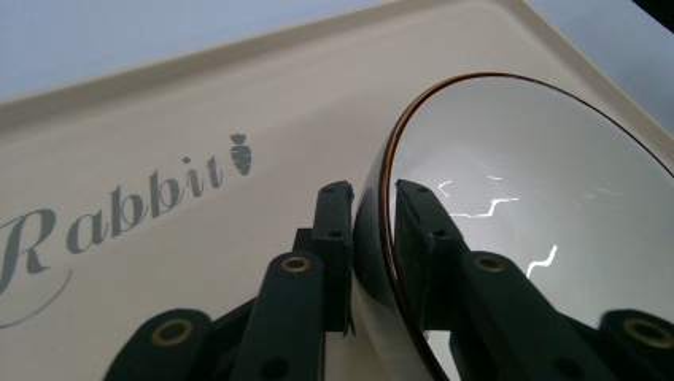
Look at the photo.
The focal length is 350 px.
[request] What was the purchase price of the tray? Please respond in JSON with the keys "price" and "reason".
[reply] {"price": null, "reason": "The purchase price of the tray cannot be determined from the photo."}
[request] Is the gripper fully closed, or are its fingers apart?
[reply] The gripper's fingers are slightly apart, with the rim of a bowl between them.
[request] Work out how far the beige tray at (x=159, y=103) is from the camera's viewpoint. [cm] Answer in a sentence.
[reply] The depth of the beige tray at (x=159, y=103) is 14.3 cm.
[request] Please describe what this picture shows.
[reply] The picture shows a dark two-fingered gripper at the brown rim of a glossy white bowl, which rests on a cream-coloured tray printed with the word "Rabbit" and a small carrot design.
[request] How much distance lies between the beige tray at (x=159, y=103) and pixel (x=92, y=196), point to point? [cm] Answer in a sentence.
[reply] The segment joining the beige tray at (x=159, y=103) and pixel (x=92, y=196) has a length of 4.6 cm.
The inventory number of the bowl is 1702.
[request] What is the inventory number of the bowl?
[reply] The inventory number of the bowl is 1702.
